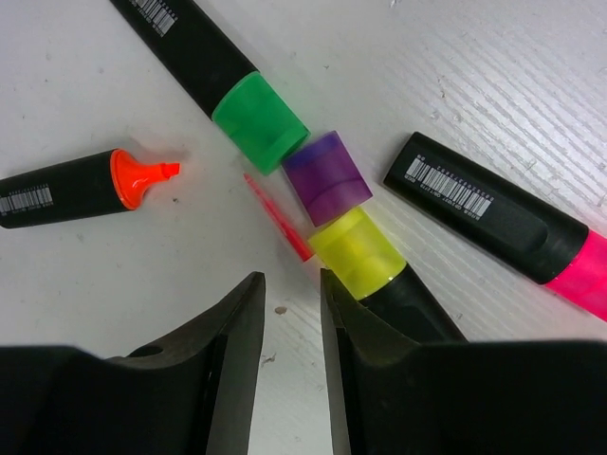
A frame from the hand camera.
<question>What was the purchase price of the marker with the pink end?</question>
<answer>The purchase price cannot be determined from the photo.</answer>
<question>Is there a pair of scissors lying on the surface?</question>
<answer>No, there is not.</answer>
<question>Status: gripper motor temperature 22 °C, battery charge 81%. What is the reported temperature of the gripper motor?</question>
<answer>The reported gripper motor temperature is 22 °C.</answer>
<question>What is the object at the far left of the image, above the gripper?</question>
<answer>An uncapped orange highlighter</answer>
